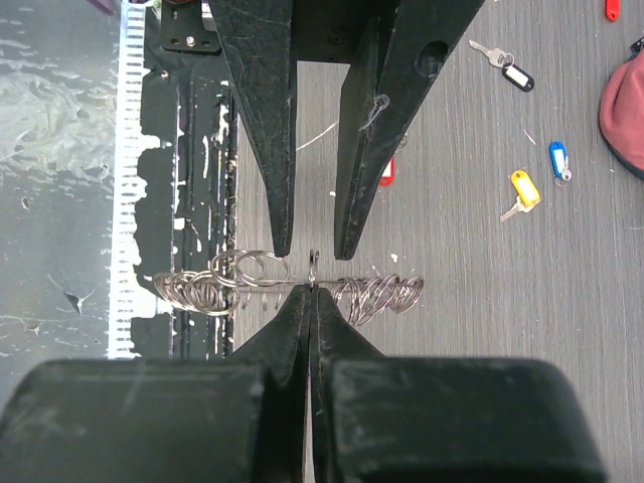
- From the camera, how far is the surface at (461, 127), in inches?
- The surface at (461, 127) sits about 19.7in away.
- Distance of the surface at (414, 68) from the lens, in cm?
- Depth: 10.7cm.
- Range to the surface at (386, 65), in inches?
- Around 4.2in.
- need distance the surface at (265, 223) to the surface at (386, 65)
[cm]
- Best guess: 37.0cm.
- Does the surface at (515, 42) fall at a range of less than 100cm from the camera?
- yes
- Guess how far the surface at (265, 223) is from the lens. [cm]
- Looks like 46.7cm.
